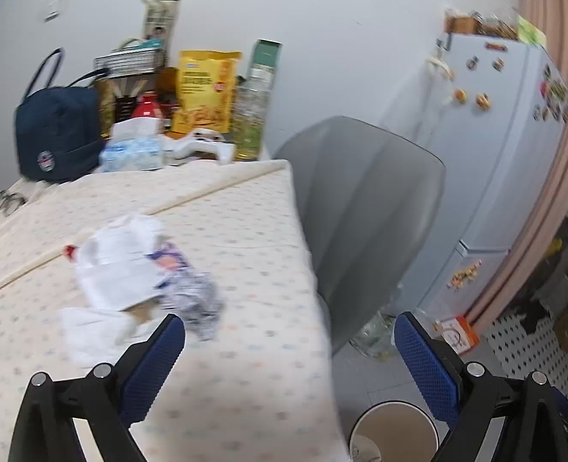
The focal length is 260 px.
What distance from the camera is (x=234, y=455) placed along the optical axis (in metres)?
0.143

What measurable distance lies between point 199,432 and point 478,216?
1.021 meters

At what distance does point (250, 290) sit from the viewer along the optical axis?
0.295 metres

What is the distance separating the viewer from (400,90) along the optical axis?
38.71 inches

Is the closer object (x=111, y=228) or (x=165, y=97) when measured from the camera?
(x=111, y=228)

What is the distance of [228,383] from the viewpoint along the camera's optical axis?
0.197 meters

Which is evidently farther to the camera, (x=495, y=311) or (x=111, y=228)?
(x=495, y=311)

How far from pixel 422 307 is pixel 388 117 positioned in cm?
87.3

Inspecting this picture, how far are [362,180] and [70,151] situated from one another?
2.196 feet

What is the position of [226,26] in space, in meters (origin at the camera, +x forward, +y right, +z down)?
(0.760, -0.219, -0.781)

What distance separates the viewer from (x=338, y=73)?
0.930 meters

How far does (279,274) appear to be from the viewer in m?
0.327

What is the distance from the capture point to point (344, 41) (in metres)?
0.847

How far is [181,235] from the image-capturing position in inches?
13.84

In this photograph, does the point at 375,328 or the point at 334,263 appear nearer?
the point at 334,263

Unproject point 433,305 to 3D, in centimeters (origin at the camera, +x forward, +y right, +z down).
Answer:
(100.5, 67.1, 32.9)

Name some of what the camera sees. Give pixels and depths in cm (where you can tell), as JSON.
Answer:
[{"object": "fridge", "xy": [498, 138], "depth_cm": 65.5}, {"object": "white tissue", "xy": [92, 336], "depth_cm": 16.5}, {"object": "navy bag", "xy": [58, 134]}, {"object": "beige bin", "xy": [393, 447], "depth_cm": 50.9}, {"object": "grey chair", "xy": [365, 224], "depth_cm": 60.1}, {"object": "purple-grey wrapper", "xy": [197, 295], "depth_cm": 20.2}]

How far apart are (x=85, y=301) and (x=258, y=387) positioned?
8.21 inches
